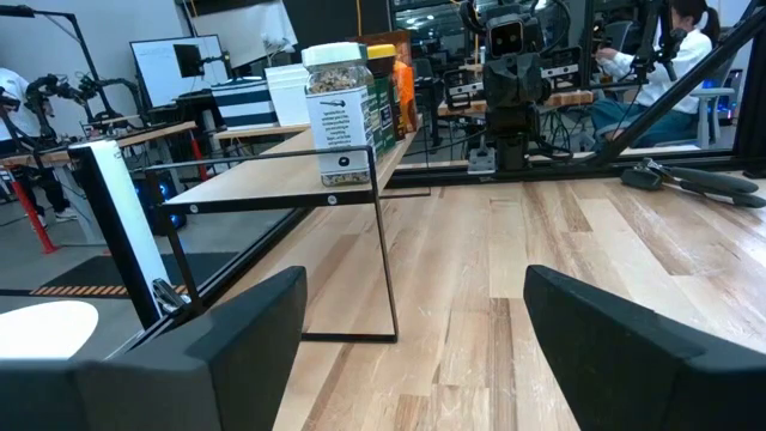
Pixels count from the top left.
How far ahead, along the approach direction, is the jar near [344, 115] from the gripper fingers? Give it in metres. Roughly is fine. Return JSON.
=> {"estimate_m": 0.21}
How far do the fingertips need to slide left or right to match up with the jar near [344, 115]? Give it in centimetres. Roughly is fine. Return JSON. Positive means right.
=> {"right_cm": -4}
